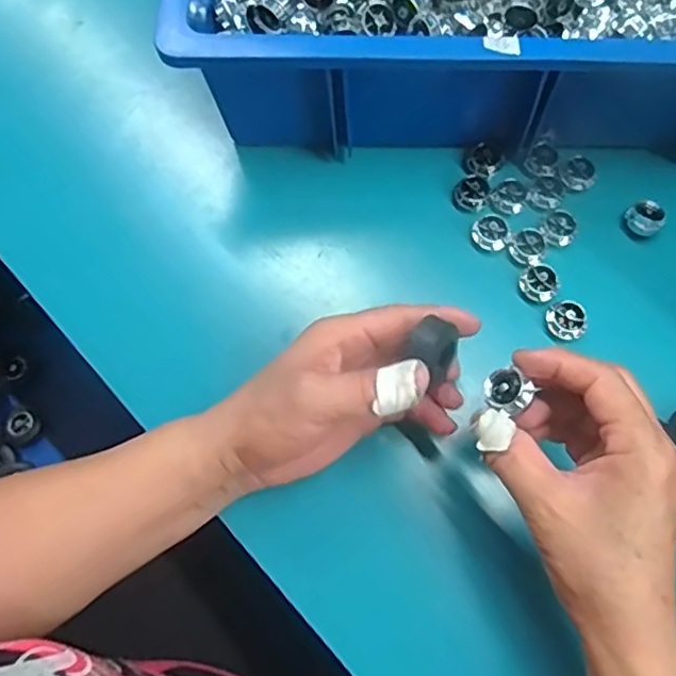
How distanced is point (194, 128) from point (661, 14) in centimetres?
33.4

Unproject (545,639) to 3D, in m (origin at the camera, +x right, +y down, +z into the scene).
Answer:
(0.112, 0.156, 0.353)

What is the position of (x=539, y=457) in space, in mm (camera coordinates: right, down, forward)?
(93, 52, 295)

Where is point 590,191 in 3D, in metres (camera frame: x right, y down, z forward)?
(0.180, -0.106, 0.437)

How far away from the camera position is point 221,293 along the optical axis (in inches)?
17.07

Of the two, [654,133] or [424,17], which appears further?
[654,133]

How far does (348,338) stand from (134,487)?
127mm

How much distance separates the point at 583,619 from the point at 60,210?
404mm

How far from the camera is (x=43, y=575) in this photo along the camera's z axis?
1.111ft

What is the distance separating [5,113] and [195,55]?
0.217 m

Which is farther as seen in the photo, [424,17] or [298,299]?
[298,299]

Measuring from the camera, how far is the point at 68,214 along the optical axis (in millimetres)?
460

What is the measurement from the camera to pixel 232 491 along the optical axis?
0.357 metres

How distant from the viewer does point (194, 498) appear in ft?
1.135

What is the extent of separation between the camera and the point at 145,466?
34.4 cm

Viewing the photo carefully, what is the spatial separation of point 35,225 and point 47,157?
0.176ft

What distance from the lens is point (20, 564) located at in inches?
13.31

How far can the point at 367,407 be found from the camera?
1.031 ft

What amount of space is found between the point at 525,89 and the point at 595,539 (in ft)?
0.844

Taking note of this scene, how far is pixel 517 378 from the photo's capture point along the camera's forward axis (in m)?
0.318
